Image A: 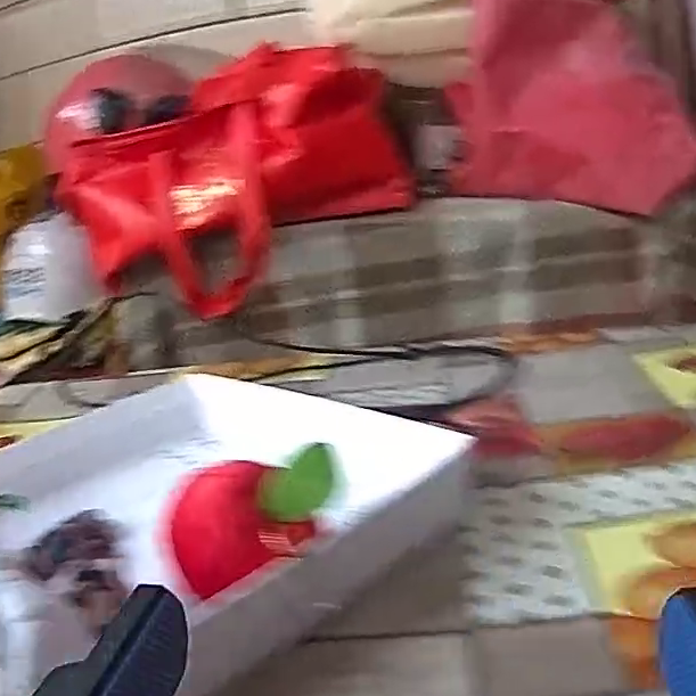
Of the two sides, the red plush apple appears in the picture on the left.
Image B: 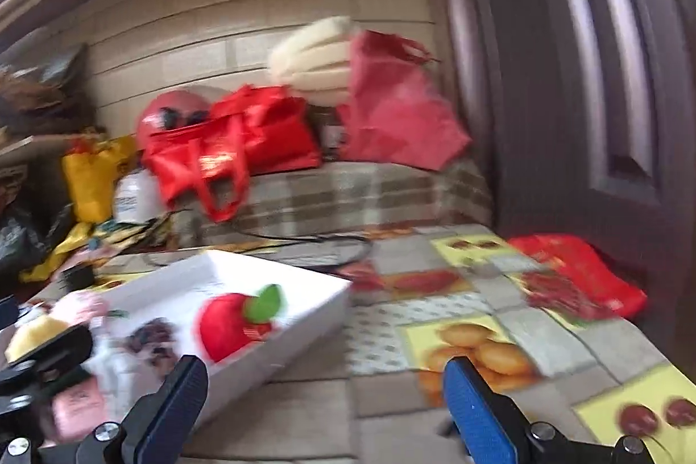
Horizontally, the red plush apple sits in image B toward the left.
